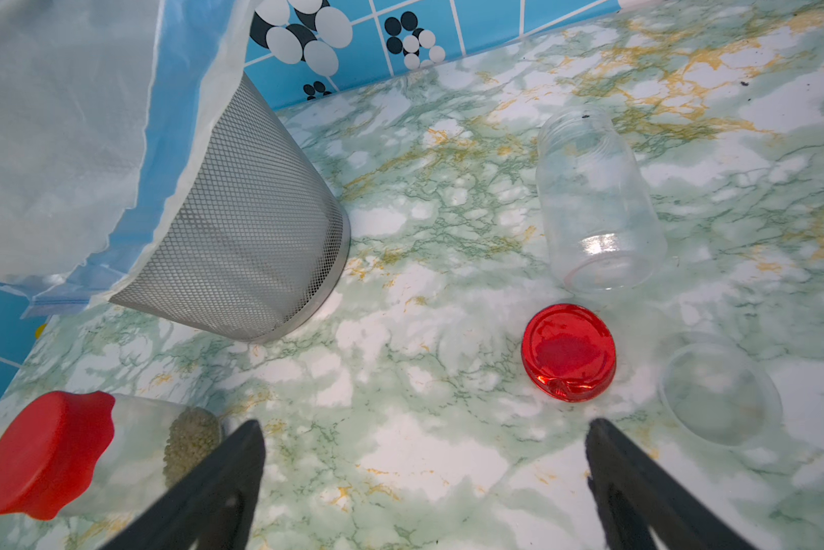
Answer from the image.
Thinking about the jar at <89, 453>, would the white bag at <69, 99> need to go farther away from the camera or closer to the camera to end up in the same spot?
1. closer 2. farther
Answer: 2
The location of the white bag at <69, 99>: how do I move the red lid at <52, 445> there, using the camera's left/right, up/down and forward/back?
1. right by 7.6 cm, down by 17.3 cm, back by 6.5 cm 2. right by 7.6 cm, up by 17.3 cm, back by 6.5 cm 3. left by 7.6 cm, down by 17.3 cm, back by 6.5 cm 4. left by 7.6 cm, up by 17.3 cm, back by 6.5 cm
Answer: 2
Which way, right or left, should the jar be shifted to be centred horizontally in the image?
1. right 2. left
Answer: 1
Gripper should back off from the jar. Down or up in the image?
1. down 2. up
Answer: 2
